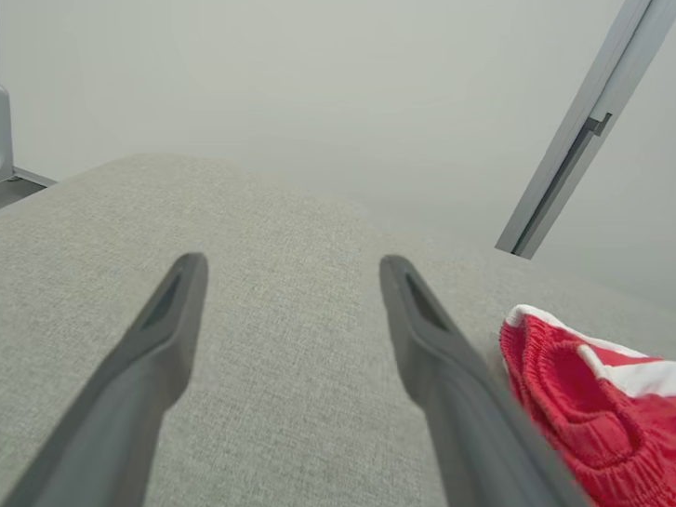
What's the 3D distance the spot at x=473, y=116 to the spot at x=201, y=137? No need to be exact. Answer: 484 millimeters
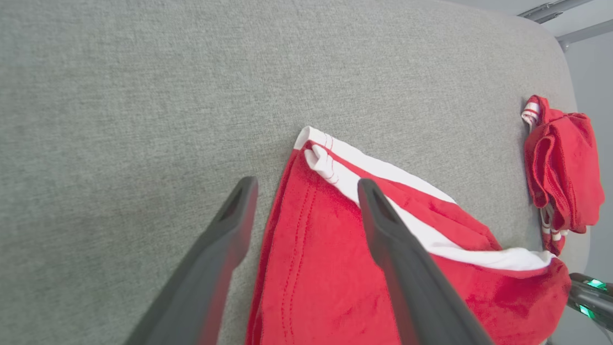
What's the 3D distance the spot at x=103, y=21 to the spot at x=259, y=24? No need to be exact. Answer: 88 millimeters
